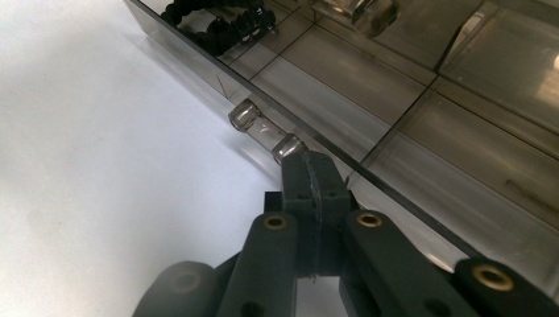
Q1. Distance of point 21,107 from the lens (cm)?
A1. 15.7cm

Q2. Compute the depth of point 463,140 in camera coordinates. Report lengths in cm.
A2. 12.1cm

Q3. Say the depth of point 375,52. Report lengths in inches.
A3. 5.7in

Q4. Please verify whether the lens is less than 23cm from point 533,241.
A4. yes

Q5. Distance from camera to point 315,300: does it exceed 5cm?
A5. yes

